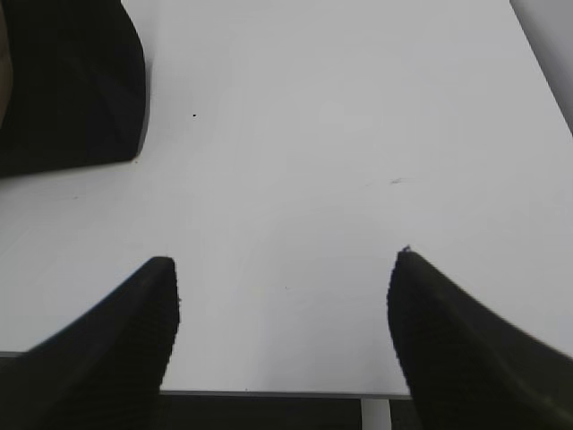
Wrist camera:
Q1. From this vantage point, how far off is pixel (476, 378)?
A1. Pixel (476, 378) has a depth from the camera of 2.9 inches.

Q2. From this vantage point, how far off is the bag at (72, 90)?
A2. The bag at (72, 90) has a depth from the camera of 14.2 inches.

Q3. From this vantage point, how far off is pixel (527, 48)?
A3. Pixel (527, 48) has a depth from the camera of 18.8 inches.

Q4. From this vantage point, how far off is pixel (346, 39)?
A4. Pixel (346, 39) has a depth from the camera of 19.6 inches.

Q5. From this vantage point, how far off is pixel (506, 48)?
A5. Pixel (506, 48) has a depth from the camera of 18.8 inches.

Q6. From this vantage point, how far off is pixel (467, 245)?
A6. Pixel (467, 245) has a depth from the camera of 13.8 inches.

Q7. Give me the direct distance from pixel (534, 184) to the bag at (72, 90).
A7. Between pixel (534, 184) and the bag at (72, 90), the distance is 15.6 inches.

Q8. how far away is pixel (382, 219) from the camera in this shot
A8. The camera depth at pixel (382, 219) is 14.4 inches.

